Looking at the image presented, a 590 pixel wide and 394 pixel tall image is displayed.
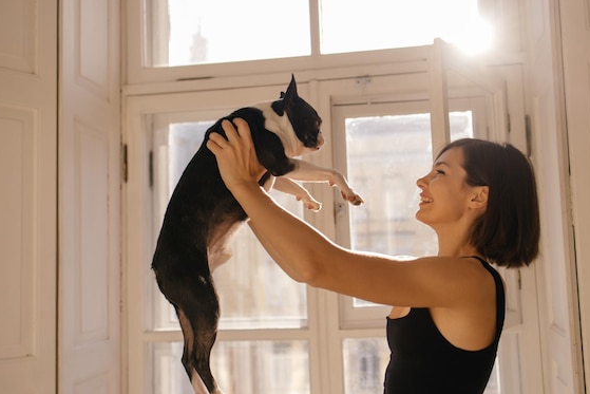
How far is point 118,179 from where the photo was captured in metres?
2.46

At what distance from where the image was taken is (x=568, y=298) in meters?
1.78

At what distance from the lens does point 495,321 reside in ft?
3.58

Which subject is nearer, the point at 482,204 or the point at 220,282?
the point at 482,204

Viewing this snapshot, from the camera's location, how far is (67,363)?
204cm

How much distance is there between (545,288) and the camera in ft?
7.16

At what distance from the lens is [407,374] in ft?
3.55

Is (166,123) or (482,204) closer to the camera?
(482,204)

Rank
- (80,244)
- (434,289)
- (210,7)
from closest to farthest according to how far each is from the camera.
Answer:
1. (434,289)
2. (80,244)
3. (210,7)

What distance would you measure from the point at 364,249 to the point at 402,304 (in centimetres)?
136

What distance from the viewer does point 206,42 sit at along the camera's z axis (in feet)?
8.48

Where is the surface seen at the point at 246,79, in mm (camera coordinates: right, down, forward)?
(-196, -472, 2423)

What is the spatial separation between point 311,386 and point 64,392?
897 millimetres

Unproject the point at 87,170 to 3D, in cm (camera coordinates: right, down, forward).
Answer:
(-77, -10, 223)

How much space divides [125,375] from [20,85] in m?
1.21

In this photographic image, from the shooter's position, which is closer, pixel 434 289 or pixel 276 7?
pixel 434 289

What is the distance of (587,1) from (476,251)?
1.04 metres

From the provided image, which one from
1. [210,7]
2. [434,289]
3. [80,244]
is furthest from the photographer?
[210,7]

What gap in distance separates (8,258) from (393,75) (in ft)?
4.98

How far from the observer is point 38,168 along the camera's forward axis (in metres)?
2.00

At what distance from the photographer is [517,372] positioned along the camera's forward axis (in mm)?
2277

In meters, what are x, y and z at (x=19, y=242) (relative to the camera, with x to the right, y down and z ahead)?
(-0.89, 0.15, 1.94)

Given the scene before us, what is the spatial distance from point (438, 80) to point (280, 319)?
4.03 ft
